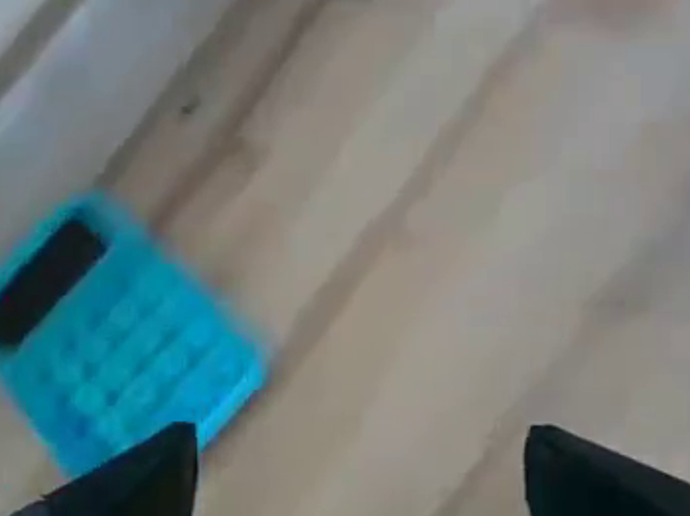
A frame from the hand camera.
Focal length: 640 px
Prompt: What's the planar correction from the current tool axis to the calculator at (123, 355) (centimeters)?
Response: 9.2cm left; 6.2cm down

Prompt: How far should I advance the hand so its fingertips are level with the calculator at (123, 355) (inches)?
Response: 8.0in

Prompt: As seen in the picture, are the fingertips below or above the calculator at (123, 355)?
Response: below

